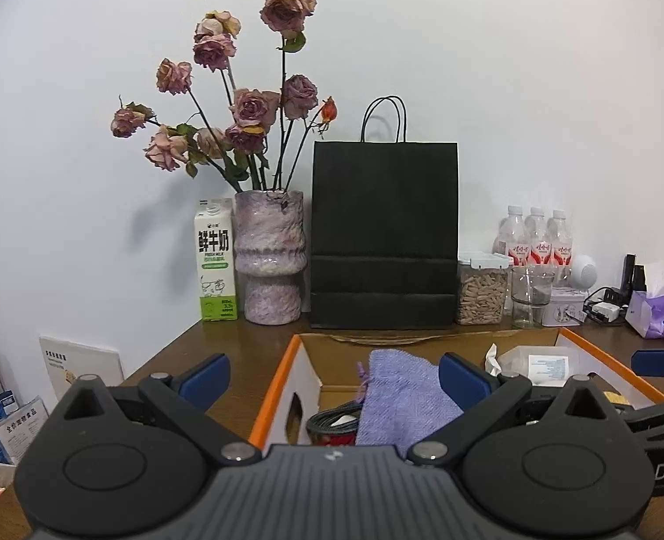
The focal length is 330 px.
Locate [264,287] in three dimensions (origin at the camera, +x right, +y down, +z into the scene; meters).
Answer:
(-0.121, 0.031, 0.581)

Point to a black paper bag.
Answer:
(384, 235)

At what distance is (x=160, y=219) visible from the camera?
2.269 feet

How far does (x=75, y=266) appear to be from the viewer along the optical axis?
73.5cm

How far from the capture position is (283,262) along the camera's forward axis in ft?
1.852

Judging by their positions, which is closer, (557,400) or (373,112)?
(557,400)

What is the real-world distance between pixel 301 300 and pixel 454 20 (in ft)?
2.386

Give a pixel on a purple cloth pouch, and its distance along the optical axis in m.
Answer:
(399,398), 0.218 m

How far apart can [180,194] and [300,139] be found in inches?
11.81

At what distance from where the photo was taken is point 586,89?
548 mm

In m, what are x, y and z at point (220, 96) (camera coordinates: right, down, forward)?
(-0.250, -0.389, 0.633)

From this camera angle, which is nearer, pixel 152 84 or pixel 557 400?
pixel 557 400

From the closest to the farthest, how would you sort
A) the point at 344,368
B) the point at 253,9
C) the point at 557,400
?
the point at 557,400
the point at 344,368
the point at 253,9

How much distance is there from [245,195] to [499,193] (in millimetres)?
515

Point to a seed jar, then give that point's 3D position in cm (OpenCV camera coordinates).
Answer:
(483,292), at (27.6, 4.1, 55.4)

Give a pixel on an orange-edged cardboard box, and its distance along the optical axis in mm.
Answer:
[276,376], 255 mm

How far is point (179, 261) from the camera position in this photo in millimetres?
704

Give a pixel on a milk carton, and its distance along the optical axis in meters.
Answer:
(215, 262), 0.593 meters

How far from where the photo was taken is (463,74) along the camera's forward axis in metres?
0.584

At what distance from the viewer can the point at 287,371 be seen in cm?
27.4

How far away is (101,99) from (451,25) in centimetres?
91.6

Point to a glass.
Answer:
(529, 297)

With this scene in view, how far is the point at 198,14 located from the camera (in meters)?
0.592
